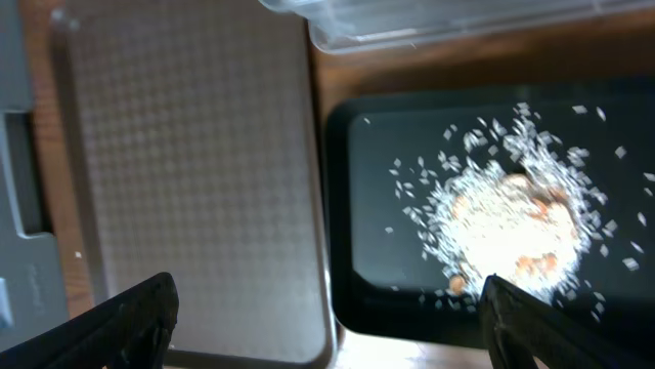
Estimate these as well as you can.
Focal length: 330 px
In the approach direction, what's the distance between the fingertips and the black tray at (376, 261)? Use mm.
167
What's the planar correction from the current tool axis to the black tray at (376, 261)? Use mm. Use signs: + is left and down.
[-45, 115]
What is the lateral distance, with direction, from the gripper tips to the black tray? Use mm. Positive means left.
-45
